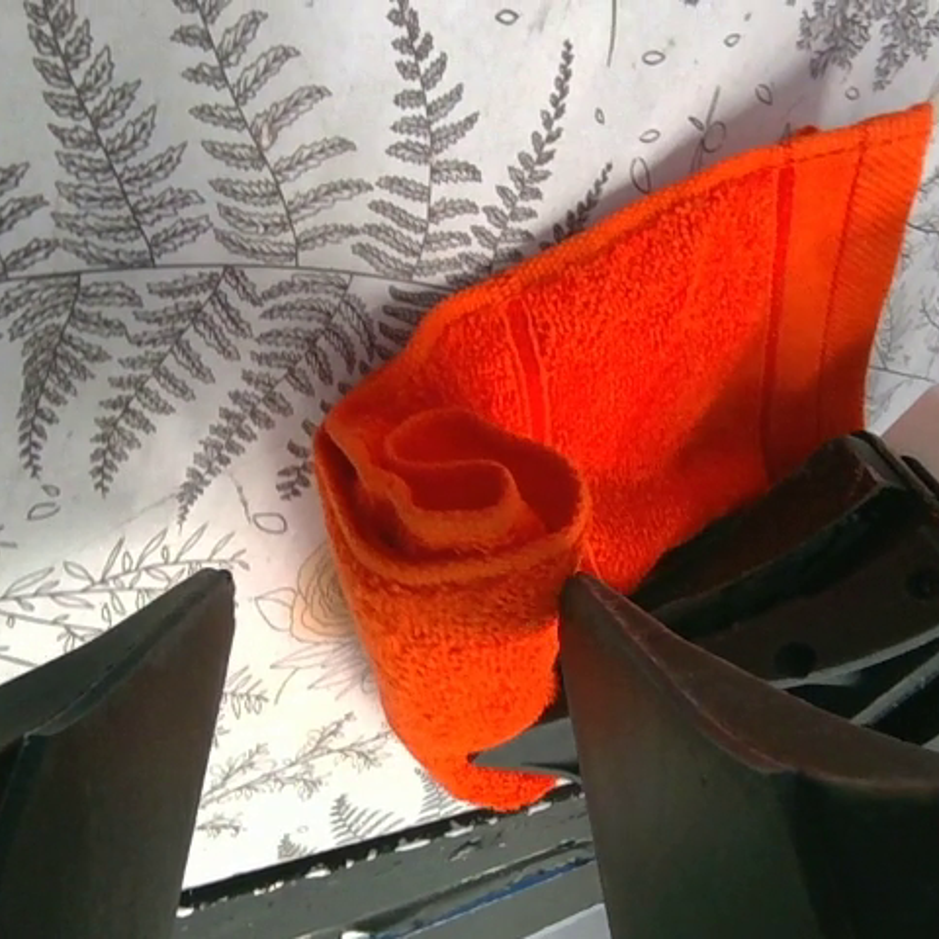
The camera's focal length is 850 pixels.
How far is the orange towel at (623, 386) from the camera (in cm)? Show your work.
True size ≈ 15.1 cm
Opposite edges: (376, 673), (846, 129)
Size in pixels = √((846 − 376)² + (673 − 129)²) = 719 px
Depth = focal length × true size / size in pixels = 850 × 15.1 / 719 = 17.9 cm
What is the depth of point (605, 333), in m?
0.179
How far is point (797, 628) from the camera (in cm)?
19.9
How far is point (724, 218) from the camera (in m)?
0.178
